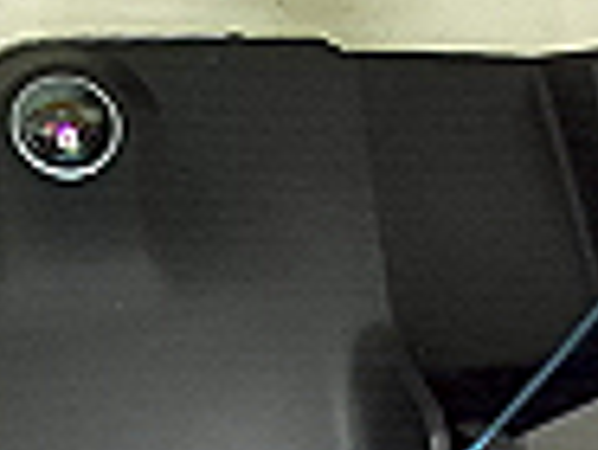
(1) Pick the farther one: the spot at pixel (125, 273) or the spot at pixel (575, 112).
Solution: The spot at pixel (575, 112) is farther.
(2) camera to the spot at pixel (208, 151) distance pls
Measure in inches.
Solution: That's 13.5 inches.
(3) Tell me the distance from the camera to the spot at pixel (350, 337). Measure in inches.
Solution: The depth is 13.2 inches.
